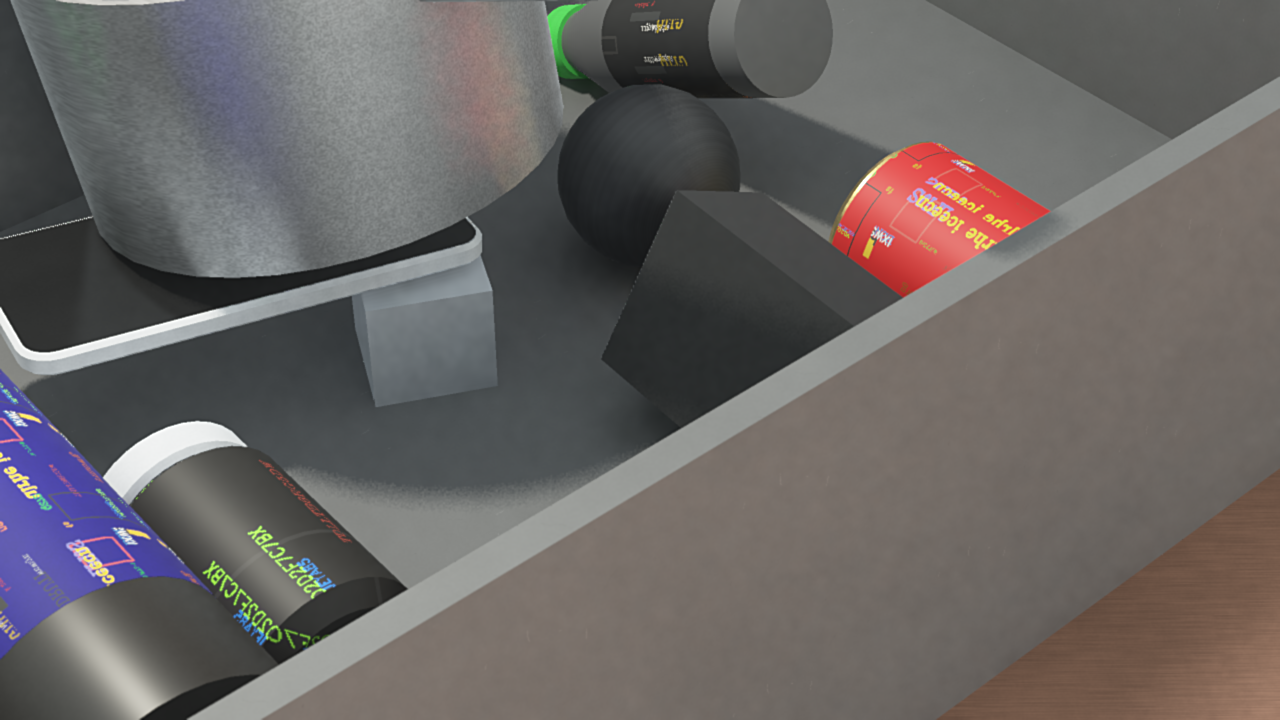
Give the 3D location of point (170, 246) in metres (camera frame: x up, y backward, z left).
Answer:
(0.036, -0.690, 0.149)

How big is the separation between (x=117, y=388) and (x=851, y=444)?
32.3 cm

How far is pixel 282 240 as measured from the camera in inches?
26.66

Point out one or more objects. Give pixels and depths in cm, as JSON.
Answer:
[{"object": "ball", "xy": [640, 165], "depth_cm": 76.2}, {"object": "block", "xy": [428, 335], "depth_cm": 73.5}]

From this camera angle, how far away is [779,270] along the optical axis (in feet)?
2.228

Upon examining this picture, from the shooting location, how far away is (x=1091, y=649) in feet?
2.204

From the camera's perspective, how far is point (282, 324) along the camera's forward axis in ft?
2.569

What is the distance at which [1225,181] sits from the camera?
0.595 metres

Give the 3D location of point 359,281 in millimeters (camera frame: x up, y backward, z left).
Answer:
(26, -717, 92)

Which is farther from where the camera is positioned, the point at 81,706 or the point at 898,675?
the point at 898,675

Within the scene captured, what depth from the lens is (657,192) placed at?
762 mm

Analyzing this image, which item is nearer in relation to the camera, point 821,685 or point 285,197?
point 821,685

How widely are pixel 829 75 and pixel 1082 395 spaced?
328mm

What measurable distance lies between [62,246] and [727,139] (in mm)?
234

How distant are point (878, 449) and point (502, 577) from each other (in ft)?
0.399

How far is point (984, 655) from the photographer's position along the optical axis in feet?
2.134

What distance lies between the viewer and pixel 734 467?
50.3 cm

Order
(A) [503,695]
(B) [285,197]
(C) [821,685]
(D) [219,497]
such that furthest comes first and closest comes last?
(B) [285,197] → (D) [219,497] → (C) [821,685] → (A) [503,695]
